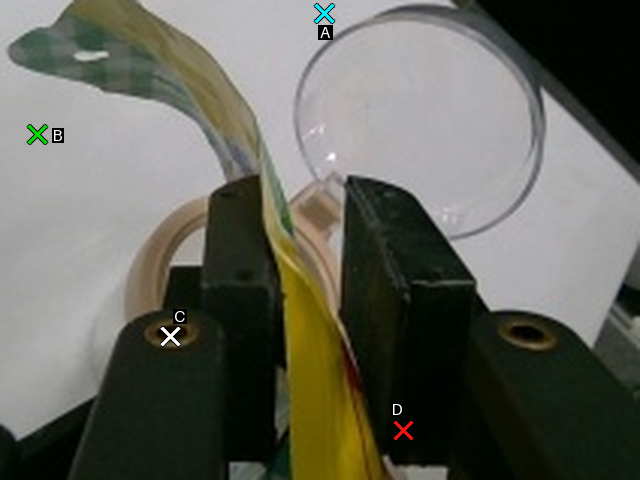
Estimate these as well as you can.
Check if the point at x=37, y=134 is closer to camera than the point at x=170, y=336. no
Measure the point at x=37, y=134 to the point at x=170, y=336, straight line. approx. 264 mm
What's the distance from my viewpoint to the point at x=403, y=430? approx. 86 mm
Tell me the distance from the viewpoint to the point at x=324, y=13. approx. 423 mm
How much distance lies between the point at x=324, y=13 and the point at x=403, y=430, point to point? approx. 378 mm
